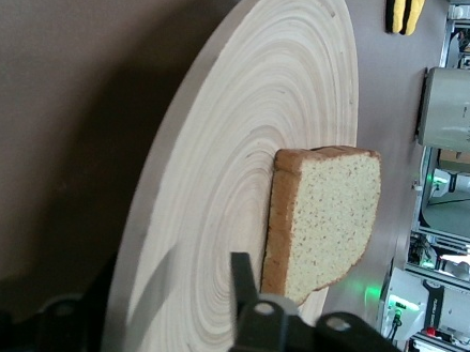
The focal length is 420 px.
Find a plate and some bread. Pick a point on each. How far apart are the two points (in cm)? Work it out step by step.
Plate: at (225, 178), depth ≈ 21.5 cm
Bread: at (327, 215), depth ≈ 30.1 cm
Gap in the image plane ≈ 8.8 cm
Depth gap = 30.1 − 21.5 = 8.6 cm
Total distance = √(gap in the image plane² + depth gap²) = √(8.8² + 8.6²) = 12.3 cm
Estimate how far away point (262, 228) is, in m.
0.278
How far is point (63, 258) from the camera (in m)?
0.151
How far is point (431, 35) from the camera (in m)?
1.282
